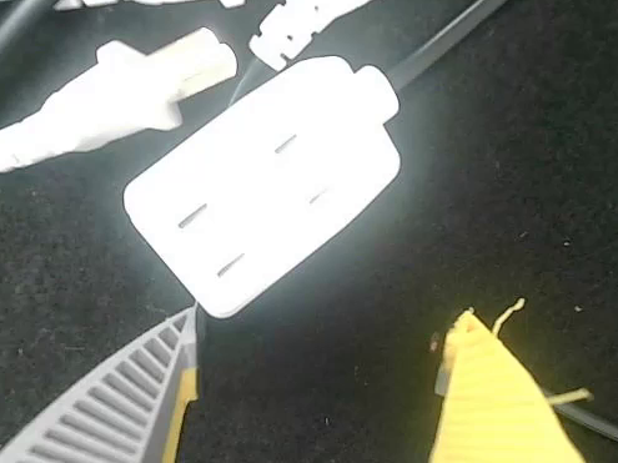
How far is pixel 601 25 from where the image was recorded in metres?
0.132

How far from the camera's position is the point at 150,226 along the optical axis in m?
0.101

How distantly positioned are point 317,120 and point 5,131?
2.42 inches

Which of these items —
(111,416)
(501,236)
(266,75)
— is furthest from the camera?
(501,236)

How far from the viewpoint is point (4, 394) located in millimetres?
127

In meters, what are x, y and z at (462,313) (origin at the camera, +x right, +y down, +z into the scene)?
(0.037, 0.020, 0.140)

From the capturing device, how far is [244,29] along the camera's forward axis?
120mm

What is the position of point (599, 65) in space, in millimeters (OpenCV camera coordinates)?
(64, -37, 134)

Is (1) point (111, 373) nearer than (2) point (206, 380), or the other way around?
(1) point (111, 373)

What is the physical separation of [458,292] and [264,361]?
0.049m

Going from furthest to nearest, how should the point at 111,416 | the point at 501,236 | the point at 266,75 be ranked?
1. the point at 501,236
2. the point at 266,75
3. the point at 111,416

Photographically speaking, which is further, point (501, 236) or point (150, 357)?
point (501, 236)

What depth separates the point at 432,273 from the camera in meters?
0.137

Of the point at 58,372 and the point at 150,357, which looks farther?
the point at 58,372

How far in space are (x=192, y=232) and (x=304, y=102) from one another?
31 millimetres

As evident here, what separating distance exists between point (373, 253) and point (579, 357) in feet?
0.196

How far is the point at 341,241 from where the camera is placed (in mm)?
132

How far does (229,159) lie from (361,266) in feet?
0.155

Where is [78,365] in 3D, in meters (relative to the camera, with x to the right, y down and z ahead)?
(-0.054, 0.031, 0.128)

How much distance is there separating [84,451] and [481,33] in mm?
114

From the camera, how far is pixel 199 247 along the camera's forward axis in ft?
0.337

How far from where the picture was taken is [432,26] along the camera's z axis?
0.126m

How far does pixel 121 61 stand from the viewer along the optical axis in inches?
3.93
